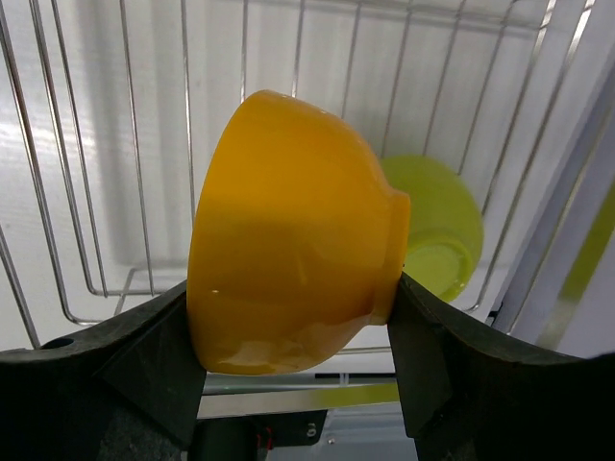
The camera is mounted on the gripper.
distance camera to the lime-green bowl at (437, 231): 9 inches
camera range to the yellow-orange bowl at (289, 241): 4 inches
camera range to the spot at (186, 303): 4 inches
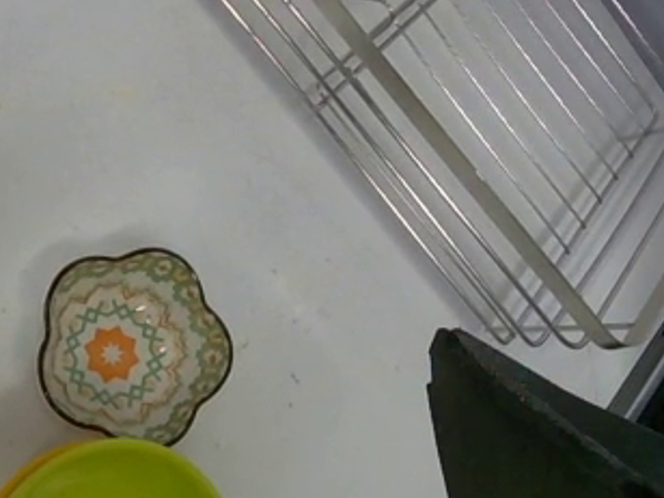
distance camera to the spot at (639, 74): 29 inches
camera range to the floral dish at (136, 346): 17 inches
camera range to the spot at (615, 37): 29 inches
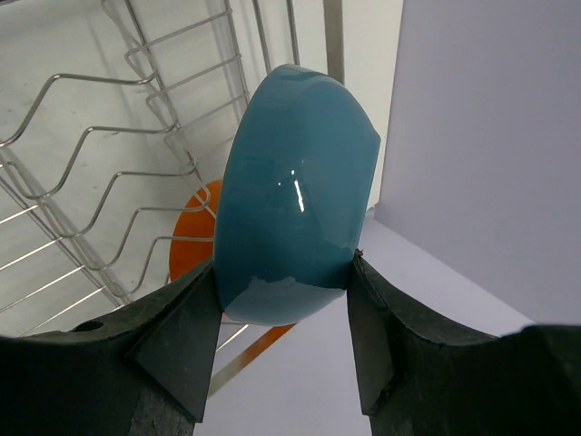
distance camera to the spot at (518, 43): 13 inches
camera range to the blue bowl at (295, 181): 4 inches
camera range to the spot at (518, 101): 14 inches
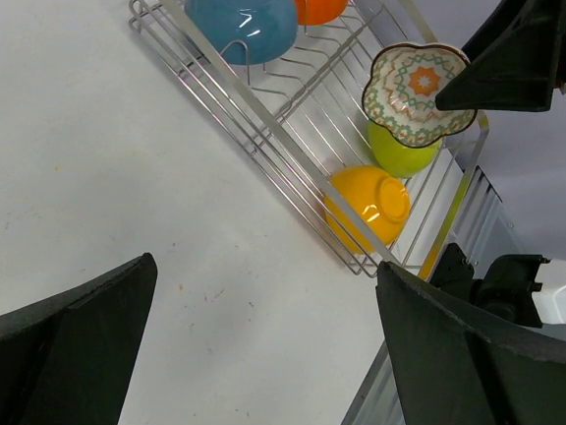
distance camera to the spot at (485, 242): 27 inches
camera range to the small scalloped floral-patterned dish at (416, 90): 13 inches
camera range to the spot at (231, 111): 17 inches
